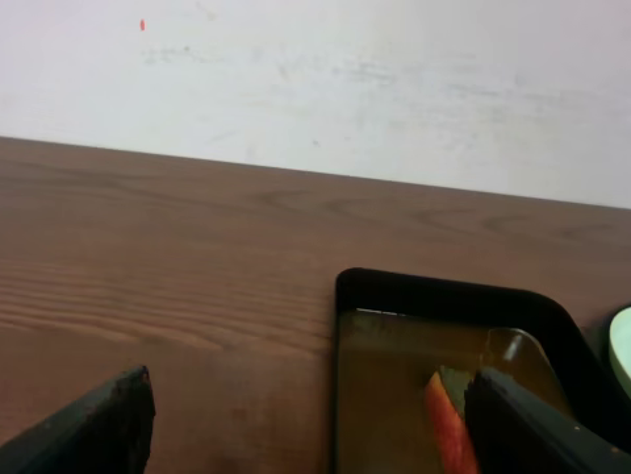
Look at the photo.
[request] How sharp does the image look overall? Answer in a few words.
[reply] Somewhat soft and blurry
[request] If you measured straight from point [505, 177] to the wall at [414, 79] with a ruler, what would you get? Measure in m. Number only.
[reply] 0.20
[request] Depth reading at point [505, 177]? Measure in m. Number only.
[reply] 0.61
[request] How much distance separates the camera from point [204, 175]? Measure in m. Number only.
[reply] 0.55
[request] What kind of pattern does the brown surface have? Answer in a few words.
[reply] A wood grain pattern
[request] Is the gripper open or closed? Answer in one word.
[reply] Open
[request] Camera distance of the wall at [414, 79]? Measure in m. Number only.
[reply] 0.54
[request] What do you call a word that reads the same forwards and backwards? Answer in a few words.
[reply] A palindrome
